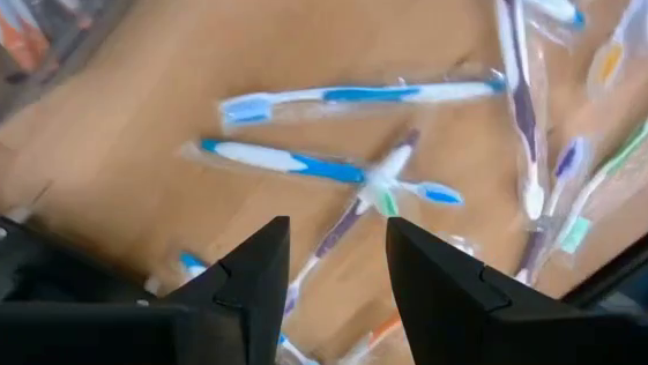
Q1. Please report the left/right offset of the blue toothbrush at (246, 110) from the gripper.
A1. 45 mm to the left.

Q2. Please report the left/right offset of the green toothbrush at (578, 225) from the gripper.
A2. 201 mm to the right.

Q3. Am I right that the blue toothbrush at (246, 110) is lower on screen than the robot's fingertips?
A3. No.

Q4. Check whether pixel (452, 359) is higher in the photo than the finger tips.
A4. No.

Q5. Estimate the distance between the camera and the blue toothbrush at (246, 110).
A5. 233 mm.

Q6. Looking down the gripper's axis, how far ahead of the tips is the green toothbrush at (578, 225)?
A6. 156 mm.

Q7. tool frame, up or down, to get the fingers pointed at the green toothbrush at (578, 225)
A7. Down.

